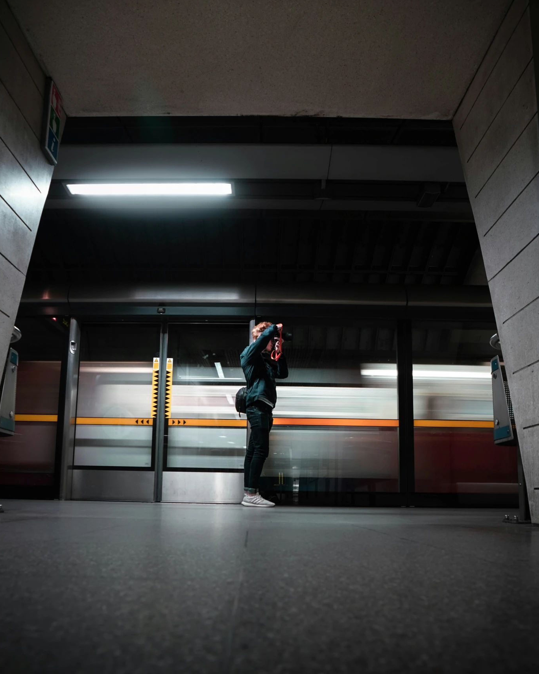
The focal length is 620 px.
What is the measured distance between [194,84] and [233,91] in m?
0.28

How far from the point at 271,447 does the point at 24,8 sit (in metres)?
5.83

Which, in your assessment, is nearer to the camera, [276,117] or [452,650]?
[452,650]

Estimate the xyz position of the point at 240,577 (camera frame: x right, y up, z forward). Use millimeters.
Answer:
(-54, -435, 1140)

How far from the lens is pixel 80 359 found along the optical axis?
331 inches

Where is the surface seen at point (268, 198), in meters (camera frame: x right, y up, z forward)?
(-0.01, 1.40, 6.29)

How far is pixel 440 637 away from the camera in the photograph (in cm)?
71

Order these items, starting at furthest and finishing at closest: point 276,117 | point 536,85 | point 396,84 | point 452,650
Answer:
1. point 276,117
2. point 396,84
3. point 536,85
4. point 452,650

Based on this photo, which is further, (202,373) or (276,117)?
(202,373)

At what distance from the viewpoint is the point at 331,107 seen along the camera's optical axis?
15.1ft

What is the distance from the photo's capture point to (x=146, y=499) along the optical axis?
25.7 ft

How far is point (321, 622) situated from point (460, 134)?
443 centimetres

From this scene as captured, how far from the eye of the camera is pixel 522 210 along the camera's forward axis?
3534 millimetres

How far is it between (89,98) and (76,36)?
2.05 ft

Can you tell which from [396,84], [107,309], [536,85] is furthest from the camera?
[107,309]

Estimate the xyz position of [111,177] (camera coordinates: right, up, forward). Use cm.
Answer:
(-149, 150, 578)

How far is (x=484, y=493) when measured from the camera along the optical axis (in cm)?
803

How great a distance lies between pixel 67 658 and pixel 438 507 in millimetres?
7674

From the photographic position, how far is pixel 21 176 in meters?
3.92

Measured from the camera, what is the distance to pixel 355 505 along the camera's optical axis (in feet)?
25.9

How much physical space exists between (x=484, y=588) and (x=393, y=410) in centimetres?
723

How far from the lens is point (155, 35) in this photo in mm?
3890

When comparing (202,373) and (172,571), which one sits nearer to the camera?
(172,571)
